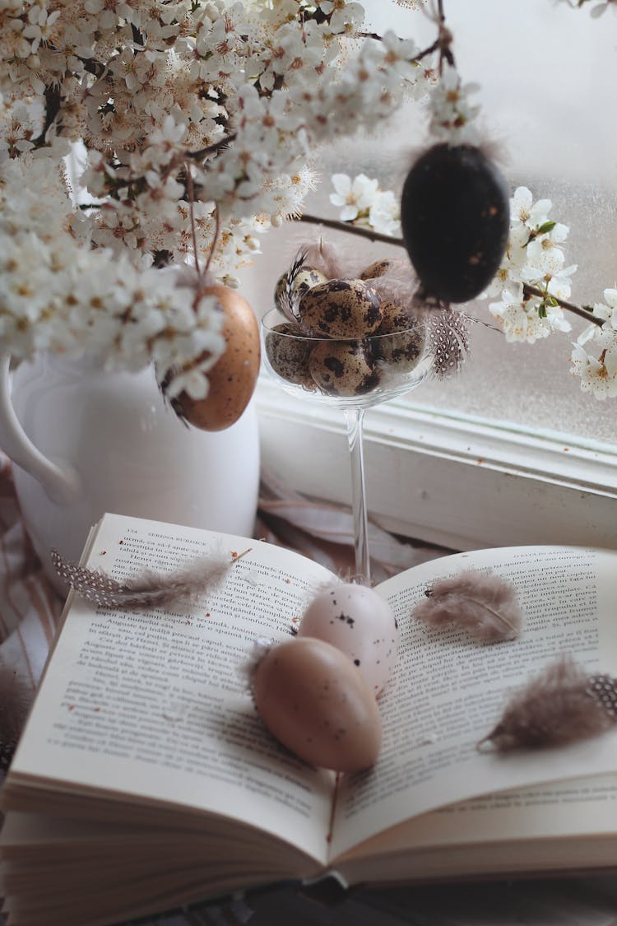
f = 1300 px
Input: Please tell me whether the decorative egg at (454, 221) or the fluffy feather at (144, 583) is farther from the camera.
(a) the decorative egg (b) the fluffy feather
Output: (b)
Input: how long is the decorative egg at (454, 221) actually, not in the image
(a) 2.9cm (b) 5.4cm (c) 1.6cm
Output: (b)
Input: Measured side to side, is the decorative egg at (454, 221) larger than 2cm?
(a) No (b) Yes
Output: (b)
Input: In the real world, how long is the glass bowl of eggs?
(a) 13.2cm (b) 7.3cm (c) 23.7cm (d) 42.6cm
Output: (a)
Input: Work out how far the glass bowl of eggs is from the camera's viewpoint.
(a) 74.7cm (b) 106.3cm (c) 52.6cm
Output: (c)
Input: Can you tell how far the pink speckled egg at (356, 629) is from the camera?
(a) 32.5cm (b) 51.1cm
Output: (b)
